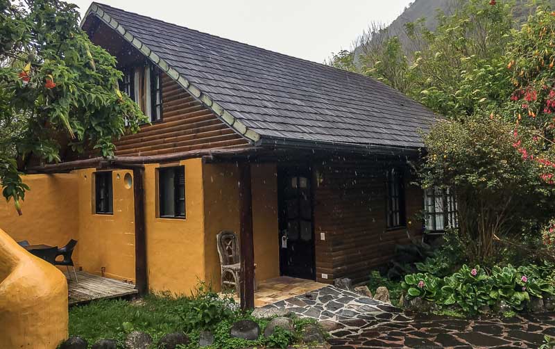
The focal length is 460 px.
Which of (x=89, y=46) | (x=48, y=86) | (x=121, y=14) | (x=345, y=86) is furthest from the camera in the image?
(x=345, y=86)

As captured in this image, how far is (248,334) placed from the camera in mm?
6031

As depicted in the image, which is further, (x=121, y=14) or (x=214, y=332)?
(x=121, y=14)

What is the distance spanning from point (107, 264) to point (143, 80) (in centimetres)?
424

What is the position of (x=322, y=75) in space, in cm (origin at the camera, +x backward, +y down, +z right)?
(-1325, -285, 129)

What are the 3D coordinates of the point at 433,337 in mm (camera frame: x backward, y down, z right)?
(-6227, 2201, 2116)

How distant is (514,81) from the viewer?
424 inches

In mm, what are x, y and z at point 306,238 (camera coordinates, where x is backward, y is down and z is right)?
(-9328, 1286, 598)

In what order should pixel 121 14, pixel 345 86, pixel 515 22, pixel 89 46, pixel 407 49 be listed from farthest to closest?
pixel 407 49, pixel 515 22, pixel 345 86, pixel 121 14, pixel 89 46

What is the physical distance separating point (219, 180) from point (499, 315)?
5124 millimetres

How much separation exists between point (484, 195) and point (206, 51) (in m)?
6.43

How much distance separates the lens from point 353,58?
26203 mm

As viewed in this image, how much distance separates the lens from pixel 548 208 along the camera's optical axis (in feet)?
29.1

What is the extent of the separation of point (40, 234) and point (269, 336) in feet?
24.4

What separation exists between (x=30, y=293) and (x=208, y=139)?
3907mm

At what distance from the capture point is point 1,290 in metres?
5.43

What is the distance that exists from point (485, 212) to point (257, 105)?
15.5 ft

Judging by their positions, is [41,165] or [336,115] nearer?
[336,115]

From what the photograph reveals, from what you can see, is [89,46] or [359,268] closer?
[89,46]

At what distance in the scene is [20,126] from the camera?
14.3 metres

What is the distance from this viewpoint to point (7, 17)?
5684mm

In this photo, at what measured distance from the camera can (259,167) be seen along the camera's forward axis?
367 inches

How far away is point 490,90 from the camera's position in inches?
587
